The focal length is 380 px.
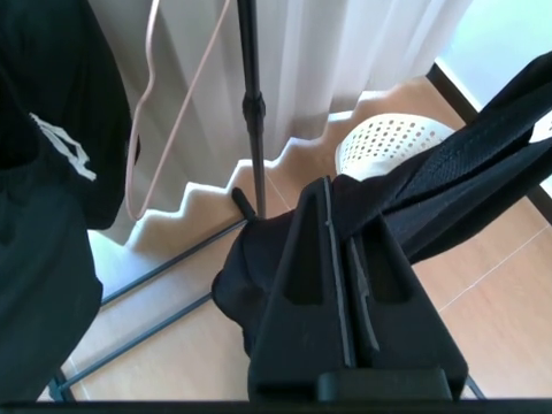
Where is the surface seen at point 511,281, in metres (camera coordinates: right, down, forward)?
(0.863, 0.273, 1.313)

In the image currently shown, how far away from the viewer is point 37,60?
0.406 meters

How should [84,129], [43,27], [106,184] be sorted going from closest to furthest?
[43,27] < [84,129] < [106,184]

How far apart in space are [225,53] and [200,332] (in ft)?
2.844

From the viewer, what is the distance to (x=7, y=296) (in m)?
0.432

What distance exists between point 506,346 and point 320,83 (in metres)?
1.092

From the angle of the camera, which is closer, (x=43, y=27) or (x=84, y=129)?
(x=43, y=27)

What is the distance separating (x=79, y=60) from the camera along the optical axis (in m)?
0.472

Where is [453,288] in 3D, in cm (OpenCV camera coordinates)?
(64.1, 29.4, 131.1)

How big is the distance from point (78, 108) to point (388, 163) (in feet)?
3.758

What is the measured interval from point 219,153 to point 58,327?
77.2cm

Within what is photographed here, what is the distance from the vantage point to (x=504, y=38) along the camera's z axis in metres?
1.197

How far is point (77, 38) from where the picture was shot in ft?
1.507

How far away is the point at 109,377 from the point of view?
1.209 metres

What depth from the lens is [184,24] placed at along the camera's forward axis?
714mm

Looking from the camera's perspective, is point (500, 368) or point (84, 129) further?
point (500, 368)

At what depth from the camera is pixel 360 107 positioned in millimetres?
1557

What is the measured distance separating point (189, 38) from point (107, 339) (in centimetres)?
97.8

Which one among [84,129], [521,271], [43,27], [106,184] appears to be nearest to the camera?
[43,27]

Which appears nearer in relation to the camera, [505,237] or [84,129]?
[84,129]

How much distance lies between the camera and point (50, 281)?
50.6 centimetres

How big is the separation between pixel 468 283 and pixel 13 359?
4.334 feet

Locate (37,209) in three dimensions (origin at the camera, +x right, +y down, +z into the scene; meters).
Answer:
(-0.269, 0.003, 0.446)
